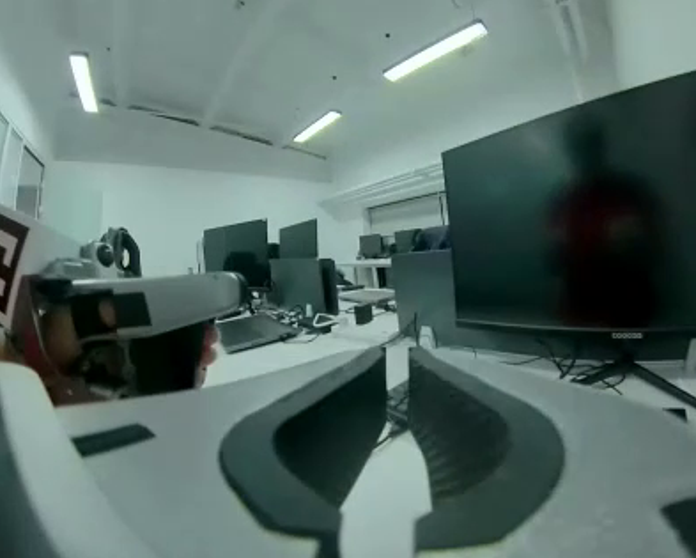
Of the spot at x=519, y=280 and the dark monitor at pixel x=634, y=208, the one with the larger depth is the spot at x=519, y=280.
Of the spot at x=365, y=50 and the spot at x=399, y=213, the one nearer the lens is the spot at x=365, y=50.
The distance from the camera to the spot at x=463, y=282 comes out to 49.2cm.
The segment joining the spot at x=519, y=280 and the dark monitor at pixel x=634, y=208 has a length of 21.4cm.
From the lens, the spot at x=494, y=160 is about 38.7cm away.
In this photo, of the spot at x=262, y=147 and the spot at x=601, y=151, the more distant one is the spot at x=262, y=147.
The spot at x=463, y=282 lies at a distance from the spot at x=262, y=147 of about 534.3cm.
